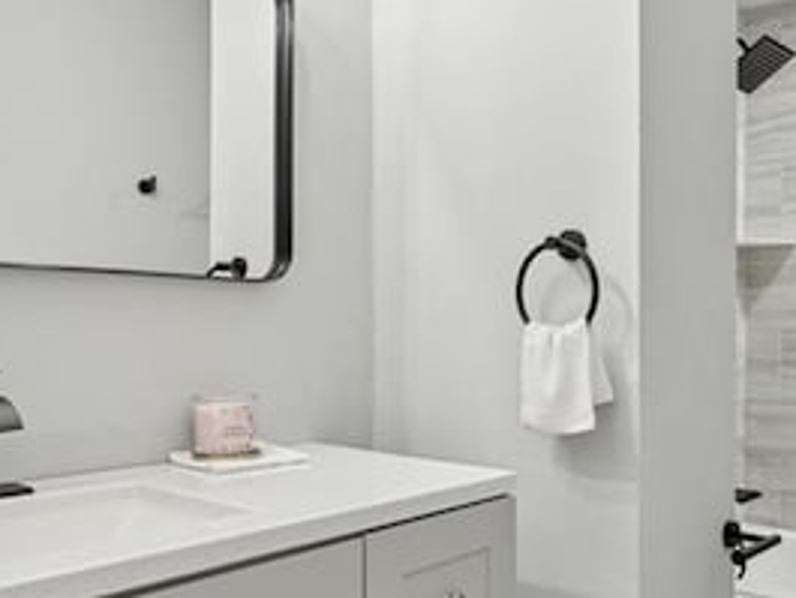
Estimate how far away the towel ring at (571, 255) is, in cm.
156.3
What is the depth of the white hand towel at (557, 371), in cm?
151.4
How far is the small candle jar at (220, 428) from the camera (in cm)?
155.1
